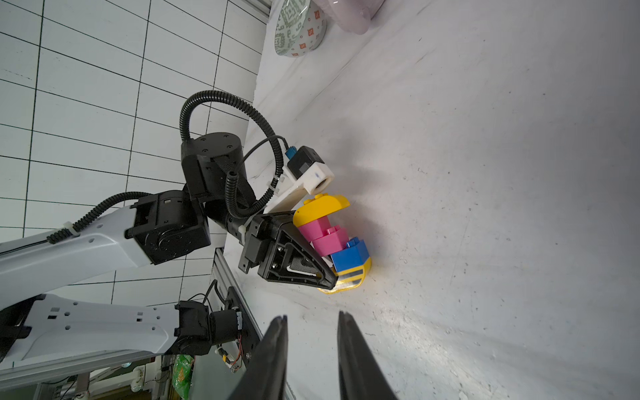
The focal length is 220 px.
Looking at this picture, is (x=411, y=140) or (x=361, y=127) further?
(x=361, y=127)

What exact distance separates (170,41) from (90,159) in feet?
1.122

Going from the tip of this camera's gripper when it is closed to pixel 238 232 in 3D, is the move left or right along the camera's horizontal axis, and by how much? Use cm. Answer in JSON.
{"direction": "left", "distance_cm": 9.3}

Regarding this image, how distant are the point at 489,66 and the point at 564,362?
0.655 feet

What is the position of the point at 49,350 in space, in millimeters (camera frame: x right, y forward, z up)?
(-352, 301, -190)

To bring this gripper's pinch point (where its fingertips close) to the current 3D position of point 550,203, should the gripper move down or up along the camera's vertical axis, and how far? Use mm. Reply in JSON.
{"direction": "up", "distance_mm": 48}

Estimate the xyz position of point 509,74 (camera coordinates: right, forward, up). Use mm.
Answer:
(154, 173, 90)

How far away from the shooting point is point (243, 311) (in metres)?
0.505

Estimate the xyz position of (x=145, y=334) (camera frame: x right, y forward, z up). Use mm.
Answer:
(-273, 370, -207)

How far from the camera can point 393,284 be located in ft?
0.751

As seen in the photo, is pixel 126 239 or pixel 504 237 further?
pixel 126 239

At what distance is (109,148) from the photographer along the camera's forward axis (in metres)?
0.561

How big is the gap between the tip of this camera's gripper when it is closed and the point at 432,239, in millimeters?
156

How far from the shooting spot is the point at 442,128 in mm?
209

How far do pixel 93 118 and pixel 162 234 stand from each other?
18.87 inches

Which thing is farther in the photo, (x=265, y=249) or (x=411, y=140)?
(x=265, y=249)

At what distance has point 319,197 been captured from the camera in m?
0.250

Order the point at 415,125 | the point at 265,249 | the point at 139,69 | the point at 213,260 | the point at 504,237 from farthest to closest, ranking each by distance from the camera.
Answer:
the point at 213,260, the point at 139,69, the point at 265,249, the point at 415,125, the point at 504,237

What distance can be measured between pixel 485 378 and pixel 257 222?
0.743 feet

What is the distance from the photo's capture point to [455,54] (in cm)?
20.7

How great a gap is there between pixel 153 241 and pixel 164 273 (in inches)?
20.69

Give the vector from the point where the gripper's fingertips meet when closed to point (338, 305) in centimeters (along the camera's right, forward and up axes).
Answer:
(3.5, 19.2, -7.5)

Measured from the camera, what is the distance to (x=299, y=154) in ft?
0.837

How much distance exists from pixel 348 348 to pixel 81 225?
354 mm

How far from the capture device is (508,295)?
0.158m

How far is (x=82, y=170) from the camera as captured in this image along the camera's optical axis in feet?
1.779

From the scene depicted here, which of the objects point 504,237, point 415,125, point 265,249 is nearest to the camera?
point 504,237
